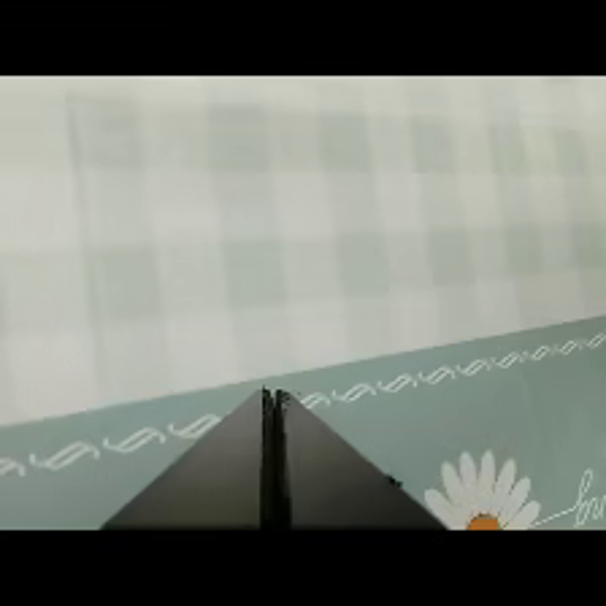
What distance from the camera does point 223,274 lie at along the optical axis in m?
0.372

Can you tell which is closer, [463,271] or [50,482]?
[50,482]

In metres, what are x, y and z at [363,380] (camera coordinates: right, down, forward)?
(0.052, 0.042, 0.411)

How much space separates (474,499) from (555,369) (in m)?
0.130

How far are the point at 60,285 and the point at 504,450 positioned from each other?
0.322 meters

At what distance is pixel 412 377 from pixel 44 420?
0.233 m

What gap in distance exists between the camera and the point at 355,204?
42.7cm

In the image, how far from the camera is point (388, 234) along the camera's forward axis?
0.437 meters

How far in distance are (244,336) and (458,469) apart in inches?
7.11

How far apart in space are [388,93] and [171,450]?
0.285 meters

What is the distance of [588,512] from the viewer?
0.494m

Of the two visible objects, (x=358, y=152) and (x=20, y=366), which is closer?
(x=20, y=366)

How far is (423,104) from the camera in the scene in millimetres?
471

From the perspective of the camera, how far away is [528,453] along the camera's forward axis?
1.557ft

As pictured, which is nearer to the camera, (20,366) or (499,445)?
(20,366)

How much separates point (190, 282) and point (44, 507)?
136mm

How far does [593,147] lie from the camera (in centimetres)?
56.8

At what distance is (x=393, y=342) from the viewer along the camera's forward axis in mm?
427

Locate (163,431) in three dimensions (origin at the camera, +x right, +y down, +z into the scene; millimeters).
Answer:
(-63, 62, 343)

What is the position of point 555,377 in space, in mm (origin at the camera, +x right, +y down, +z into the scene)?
(211, 49, 500)

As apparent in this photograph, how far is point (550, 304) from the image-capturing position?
510mm
